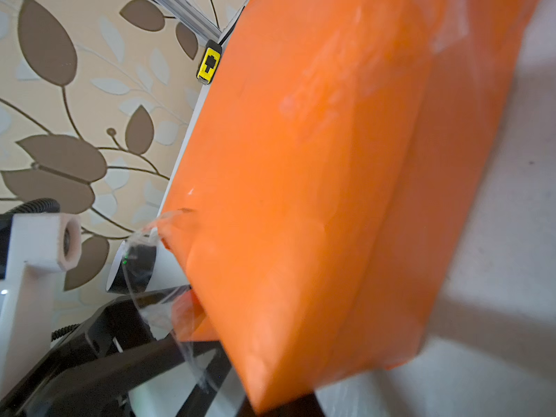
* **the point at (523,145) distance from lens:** 0.079 m
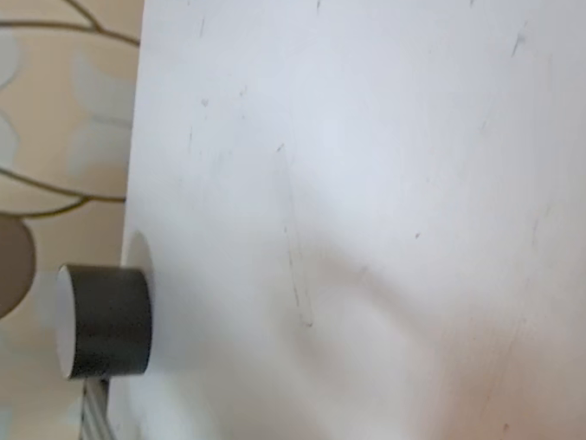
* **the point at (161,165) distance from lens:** 0.478 m
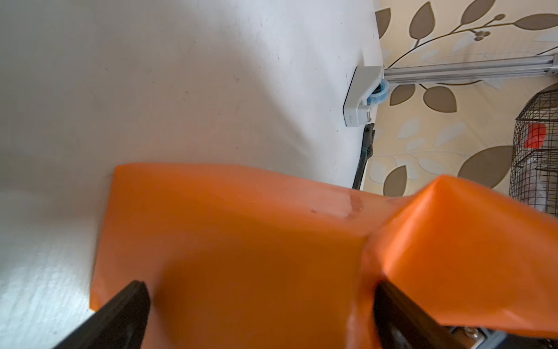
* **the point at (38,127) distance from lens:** 0.091 m
